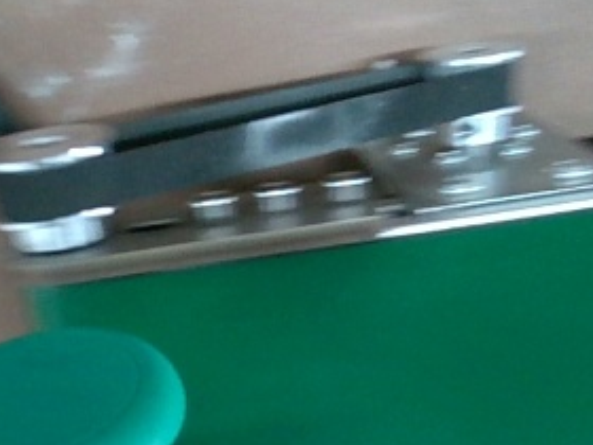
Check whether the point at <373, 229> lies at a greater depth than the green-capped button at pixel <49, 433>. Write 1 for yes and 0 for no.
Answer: 1
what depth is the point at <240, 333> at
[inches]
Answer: About 7.1 inches.
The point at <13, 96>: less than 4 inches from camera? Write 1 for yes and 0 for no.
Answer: 0
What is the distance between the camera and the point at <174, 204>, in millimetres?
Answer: About 181 millimetres.
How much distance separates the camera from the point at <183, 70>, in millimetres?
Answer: About 227 millimetres.
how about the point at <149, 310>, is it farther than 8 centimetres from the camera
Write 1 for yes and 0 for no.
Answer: 1
